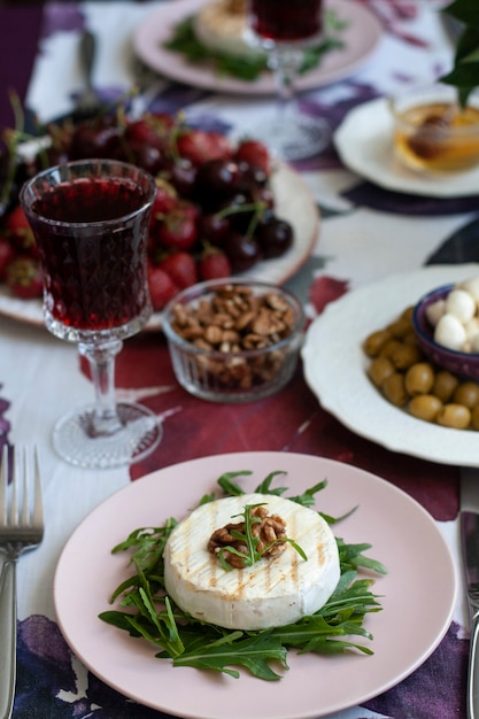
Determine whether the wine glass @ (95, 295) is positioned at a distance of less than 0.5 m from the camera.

No

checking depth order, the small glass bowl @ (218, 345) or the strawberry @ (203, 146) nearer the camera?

The small glass bowl

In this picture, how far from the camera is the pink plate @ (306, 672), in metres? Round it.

0.74 m

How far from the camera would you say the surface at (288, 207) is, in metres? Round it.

1.16 m

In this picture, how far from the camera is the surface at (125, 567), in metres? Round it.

0.81 m

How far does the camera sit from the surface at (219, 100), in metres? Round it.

1.37 m

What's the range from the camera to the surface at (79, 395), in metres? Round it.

0.99 m

